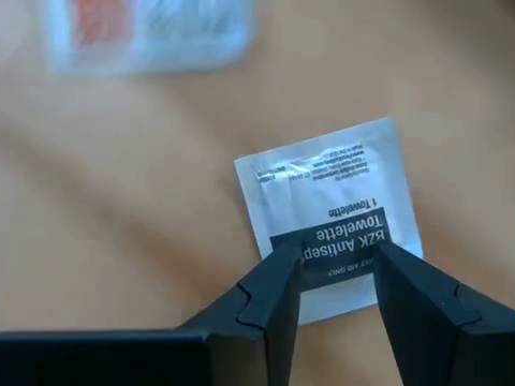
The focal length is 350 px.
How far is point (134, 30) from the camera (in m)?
0.085
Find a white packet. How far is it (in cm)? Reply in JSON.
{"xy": [112, 36], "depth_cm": 8.5}
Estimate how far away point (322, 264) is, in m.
0.098
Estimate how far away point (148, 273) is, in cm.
9.3
